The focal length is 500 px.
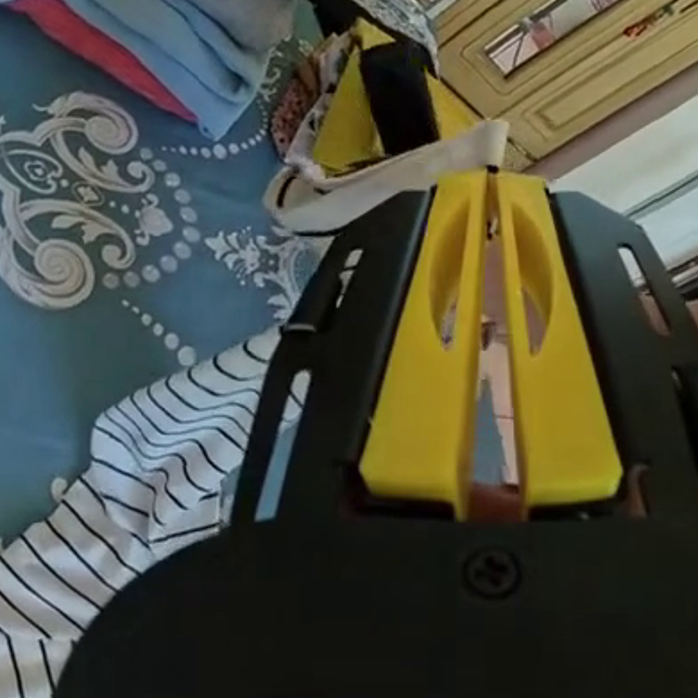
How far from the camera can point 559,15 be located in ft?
5.322

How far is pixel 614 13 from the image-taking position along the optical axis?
1.519 metres

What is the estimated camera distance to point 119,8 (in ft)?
1.534

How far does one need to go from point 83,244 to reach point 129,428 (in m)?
0.205

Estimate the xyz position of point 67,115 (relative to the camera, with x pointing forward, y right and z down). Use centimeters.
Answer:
(54.2, -36.5, -25.0)

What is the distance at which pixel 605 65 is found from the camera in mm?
1779

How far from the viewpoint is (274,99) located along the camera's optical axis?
821 millimetres

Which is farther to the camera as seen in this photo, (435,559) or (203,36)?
(203,36)

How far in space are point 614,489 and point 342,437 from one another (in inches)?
1.53

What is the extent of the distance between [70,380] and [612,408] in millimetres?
531

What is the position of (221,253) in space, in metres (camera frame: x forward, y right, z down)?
(0.662, -0.171, -0.117)

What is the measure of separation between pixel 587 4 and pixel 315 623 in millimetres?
2247

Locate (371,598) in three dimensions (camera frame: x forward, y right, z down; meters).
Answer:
(0.057, 0.001, 0.029)

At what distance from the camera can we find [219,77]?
566 mm

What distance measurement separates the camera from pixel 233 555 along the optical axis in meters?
0.064

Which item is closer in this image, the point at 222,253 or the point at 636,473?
the point at 636,473

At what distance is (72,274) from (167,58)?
0.270 metres

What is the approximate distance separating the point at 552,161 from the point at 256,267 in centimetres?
223.3

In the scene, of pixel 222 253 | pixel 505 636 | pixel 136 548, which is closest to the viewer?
pixel 505 636

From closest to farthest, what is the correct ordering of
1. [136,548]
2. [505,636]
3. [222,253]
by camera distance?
[505,636], [136,548], [222,253]

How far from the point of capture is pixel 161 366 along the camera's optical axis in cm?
56.6

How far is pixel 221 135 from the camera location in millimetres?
611

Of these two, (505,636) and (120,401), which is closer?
(505,636)
